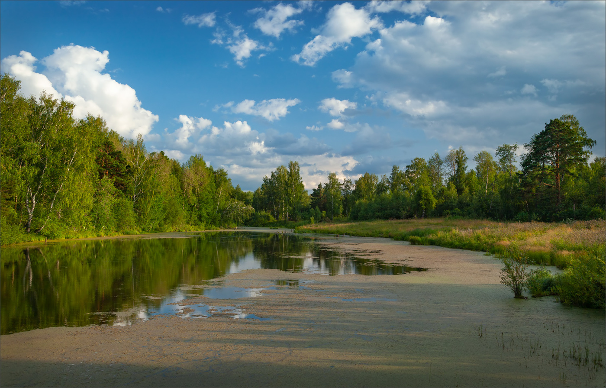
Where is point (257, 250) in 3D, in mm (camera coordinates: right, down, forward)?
(-3267, 4011, 23484)

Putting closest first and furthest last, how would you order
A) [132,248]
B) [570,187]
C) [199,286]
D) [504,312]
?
[504,312]
[199,286]
[132,248]
[570,187]

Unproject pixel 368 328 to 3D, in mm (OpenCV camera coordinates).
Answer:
(1187, 2441, 5941)

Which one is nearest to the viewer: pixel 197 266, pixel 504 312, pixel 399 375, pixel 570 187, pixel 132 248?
pixel 399 375

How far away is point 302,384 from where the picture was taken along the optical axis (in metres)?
3.93

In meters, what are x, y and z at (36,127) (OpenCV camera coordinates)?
(-20.15, -5.06, 24.83)

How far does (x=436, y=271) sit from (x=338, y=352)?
9.14 m

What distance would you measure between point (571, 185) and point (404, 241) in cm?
1866

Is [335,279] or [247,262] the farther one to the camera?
[247,262]

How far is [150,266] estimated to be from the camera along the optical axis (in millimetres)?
14414

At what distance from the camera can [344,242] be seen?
29.5 m

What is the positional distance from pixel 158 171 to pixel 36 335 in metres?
42.0

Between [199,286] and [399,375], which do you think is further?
[199,286]

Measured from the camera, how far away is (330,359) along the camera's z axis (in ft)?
15.1

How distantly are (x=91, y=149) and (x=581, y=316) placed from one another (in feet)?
130

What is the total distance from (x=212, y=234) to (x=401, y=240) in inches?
995

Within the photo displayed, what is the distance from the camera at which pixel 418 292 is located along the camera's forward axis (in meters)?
9.03

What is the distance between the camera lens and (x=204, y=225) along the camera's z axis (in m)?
60.2

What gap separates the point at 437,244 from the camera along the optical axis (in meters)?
24.2

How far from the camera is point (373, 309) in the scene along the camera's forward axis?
7305mm

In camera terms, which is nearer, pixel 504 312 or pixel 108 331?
pixel 108 331

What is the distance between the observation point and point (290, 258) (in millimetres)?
18000

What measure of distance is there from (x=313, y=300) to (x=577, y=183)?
36.7m
